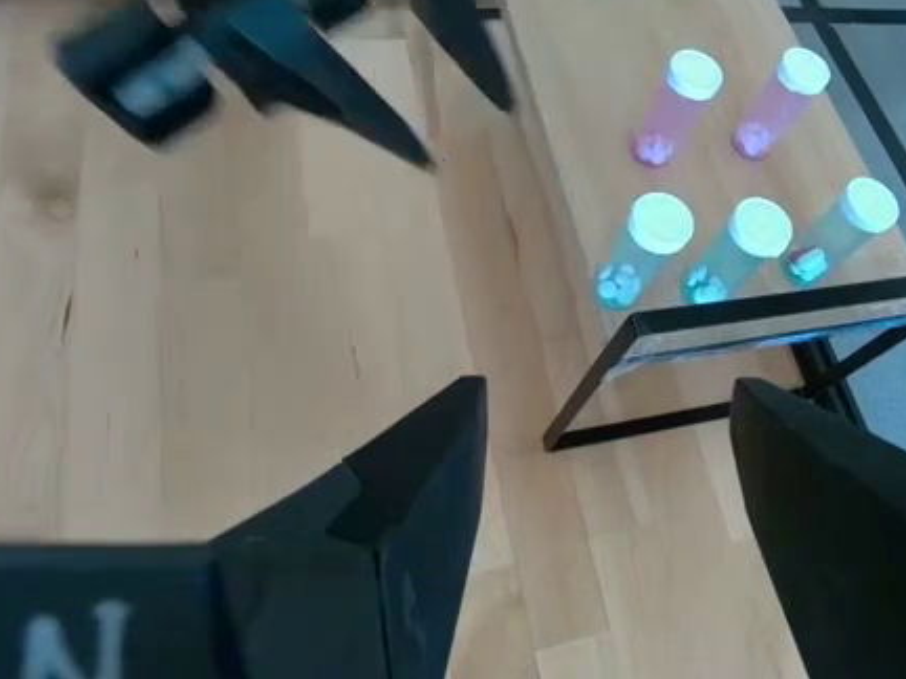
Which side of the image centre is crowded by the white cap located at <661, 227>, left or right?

right

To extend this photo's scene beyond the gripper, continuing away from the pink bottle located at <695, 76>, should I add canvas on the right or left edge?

left

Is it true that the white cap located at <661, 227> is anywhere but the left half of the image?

yes

